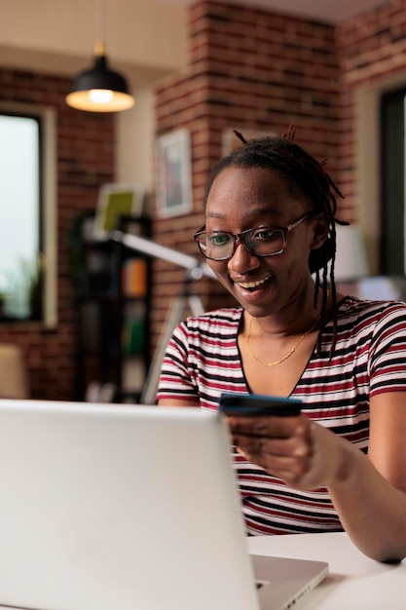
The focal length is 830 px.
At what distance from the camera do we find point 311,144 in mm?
5020

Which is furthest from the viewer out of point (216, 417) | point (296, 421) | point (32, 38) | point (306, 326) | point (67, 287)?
point (67, 287)

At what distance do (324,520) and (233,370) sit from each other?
0.30 metres

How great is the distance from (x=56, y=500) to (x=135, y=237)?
12.1ft

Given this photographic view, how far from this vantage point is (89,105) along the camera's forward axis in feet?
12.8

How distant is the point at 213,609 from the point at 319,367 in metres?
0.65

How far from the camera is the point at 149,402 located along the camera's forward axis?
4.52m

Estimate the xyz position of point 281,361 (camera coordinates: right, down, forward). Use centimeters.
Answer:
(14, 10, 144)

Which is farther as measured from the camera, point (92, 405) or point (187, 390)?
point (187, 390)

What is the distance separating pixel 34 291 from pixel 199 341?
178 inches

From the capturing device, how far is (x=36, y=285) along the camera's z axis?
591cm

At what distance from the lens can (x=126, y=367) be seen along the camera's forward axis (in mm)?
5754

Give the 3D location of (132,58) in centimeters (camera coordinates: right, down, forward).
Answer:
(-40, -139, 471)

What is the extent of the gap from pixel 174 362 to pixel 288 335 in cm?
22

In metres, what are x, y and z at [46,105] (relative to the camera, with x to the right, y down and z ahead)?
(-1.12, -1.43, 5.94)

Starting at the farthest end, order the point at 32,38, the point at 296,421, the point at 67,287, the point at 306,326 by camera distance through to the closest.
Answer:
the point at 67,287 → the point at 32,38 → the point at 306,326 → the point at 296,421

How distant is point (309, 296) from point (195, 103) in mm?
3519

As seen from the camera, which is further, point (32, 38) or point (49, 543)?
point (32, 38)

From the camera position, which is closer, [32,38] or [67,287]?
[32,38]

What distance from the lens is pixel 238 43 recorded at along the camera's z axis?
4.79m

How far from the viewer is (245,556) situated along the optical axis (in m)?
0.75

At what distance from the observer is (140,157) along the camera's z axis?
5773 mm

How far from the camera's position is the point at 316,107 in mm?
5062
